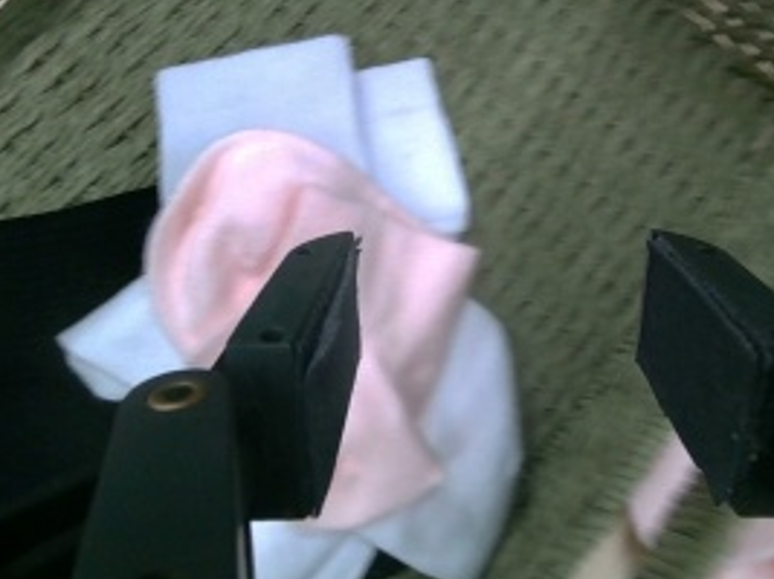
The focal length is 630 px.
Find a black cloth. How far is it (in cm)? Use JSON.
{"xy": [13, 290], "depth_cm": 20.2}
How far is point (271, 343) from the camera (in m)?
0.070
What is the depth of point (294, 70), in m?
0.219
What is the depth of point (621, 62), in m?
0.257
